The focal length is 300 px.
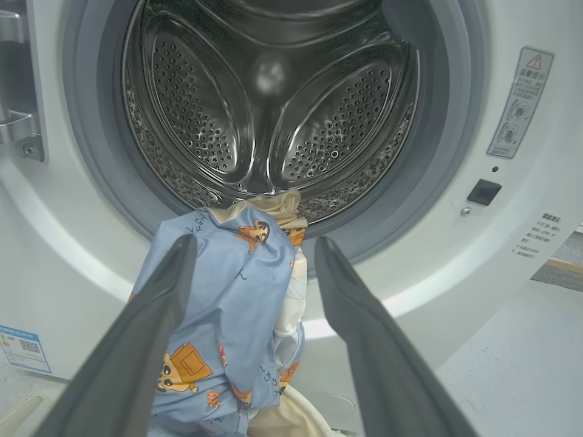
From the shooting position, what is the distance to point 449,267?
0.996ft

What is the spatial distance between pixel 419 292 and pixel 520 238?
103 millimetres

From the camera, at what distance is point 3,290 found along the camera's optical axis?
11.92 inches

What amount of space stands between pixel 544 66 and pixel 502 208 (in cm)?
11.2

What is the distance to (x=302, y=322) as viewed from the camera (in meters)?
0.343

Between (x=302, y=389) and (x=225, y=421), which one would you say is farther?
(x=302, y=389)

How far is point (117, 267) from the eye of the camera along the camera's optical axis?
0.299m

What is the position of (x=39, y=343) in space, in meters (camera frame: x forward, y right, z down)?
(0.367, -0.341, 0.172)

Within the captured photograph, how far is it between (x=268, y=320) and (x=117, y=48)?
0.275 meters

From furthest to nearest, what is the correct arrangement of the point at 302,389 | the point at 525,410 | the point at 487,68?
the point at 525,410, the point at 302,389, the point at 487,68

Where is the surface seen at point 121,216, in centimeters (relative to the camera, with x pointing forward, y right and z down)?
(26.4, -16.0, -0.1)

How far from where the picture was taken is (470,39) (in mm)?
198

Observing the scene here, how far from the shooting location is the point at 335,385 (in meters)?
0.411

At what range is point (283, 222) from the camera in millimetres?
359

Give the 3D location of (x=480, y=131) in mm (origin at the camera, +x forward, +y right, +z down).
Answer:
(227, 138, -64)

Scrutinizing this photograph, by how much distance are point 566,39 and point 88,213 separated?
0.380m

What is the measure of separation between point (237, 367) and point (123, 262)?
0.157 meters

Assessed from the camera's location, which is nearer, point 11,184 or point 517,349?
point 11,184

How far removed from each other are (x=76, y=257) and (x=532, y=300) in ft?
4.247

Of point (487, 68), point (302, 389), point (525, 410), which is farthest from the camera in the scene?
point (525, 410)

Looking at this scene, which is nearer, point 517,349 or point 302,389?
point 302,389

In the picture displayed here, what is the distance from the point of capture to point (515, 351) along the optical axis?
840 millimetres

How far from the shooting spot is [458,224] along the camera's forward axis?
10.70 inches
